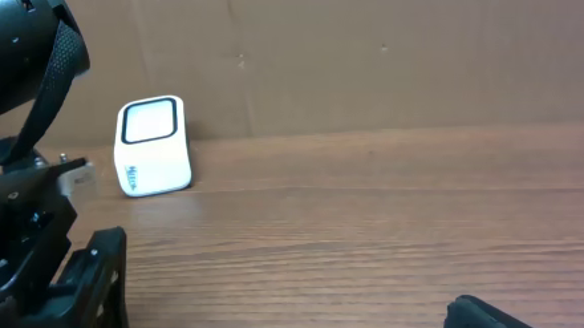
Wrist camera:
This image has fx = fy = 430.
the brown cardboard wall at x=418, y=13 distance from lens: 54.9 cm
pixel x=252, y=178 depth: 53.3 cm
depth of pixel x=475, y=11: 54.1 cm
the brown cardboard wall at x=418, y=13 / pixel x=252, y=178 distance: 28.9 cm
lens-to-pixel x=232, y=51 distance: 59.5 cm
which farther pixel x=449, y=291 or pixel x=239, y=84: Pixel x=239, y=84
